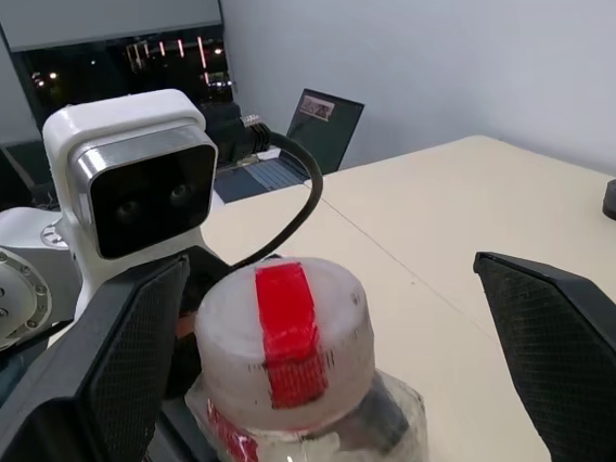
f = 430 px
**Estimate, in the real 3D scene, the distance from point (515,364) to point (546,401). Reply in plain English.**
The straight-line distance between point (515,364) and point (546,401) is 0.4 in.

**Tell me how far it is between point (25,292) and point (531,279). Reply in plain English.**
The distance from point (25,292) to point (531,279) is 8.4 in.

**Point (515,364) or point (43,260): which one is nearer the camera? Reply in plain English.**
Between point (515,364) and point (43,260), the one more in the foreground is point (515,364).

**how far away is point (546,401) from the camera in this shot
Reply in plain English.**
The depth of point (546,401) is 3.1 in.

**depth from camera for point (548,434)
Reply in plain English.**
The distance between the lens and point (548,434) is 3.1 in.

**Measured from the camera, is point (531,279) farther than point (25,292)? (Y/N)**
N

